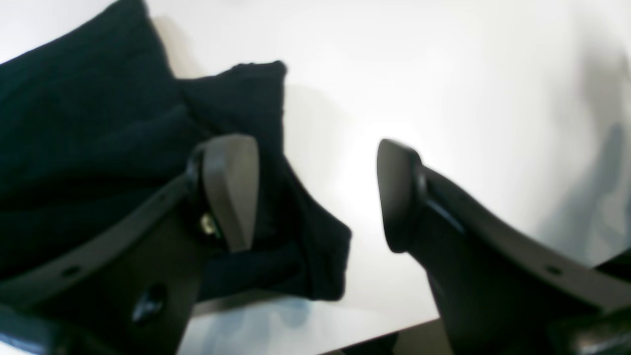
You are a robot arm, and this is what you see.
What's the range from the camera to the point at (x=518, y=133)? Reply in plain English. Along the camera's viewing axis, the point at (x=518, y=133) is 212 millimeters out.
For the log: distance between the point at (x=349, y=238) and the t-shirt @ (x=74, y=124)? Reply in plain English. The direct distance between the point at (x=349, y=238) and the t-shirt @ (x=74, y=124) works out to 179 millimeters.
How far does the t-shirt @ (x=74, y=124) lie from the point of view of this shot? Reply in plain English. The distance from the camera to the t-shirt @ (x=74, y=124) is 153 millimeters.
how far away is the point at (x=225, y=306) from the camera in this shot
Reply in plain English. The distance between the lens and the point at (x=225, y=306) is 173 millimeters.
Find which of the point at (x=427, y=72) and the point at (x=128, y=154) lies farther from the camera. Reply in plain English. Between the point at (x=427, y=72) and the point at (x=128, y=154), the object deeper in the scene is the point at (x=427, y=72).
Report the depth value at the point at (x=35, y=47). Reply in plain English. In camera coordinates, the point at (x=35, y=47) has a depth of 178 millimeters.
